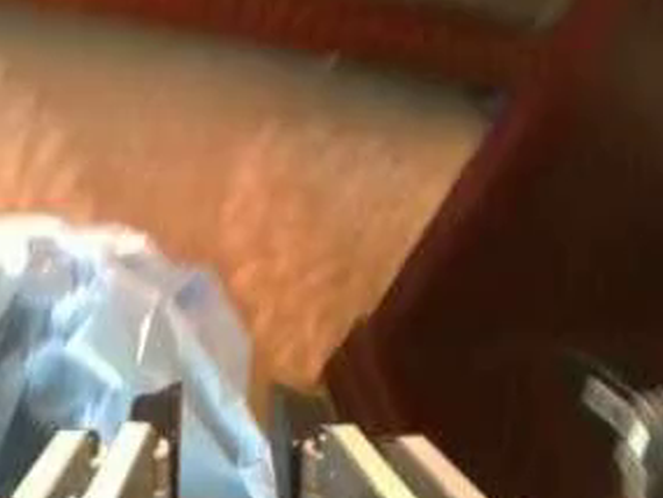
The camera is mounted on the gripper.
- Checking: how far is the spot at pixel (654, 329) from my camera right now?
- It's about 600 millimeters away.
- Is the camera more than 1500 millimeters away from the spot at pixel (222, 108)?
- no
- Going by depth from the camera, is the spot at pixel (466, 3) the nearer one relative to the spot at pixel (133, 124)?
- no
- I wonder if the spot at pixel (557, 175) is further away from the camera than the spot at pixel (212, 161).
- no
- Could you check if the spot at pixel (545, 126) is closer to the camera than 260 millimeters?
- no
- Please estimate how far the spot at pixel (654, 329) lies from the spot at pixel (222, 108).
- My estimate is 576 millimeters.
- how far apart the spot at pixel (466, 3) and the spot at pixel (545, 126)
- My estimate is 552 millimeters.
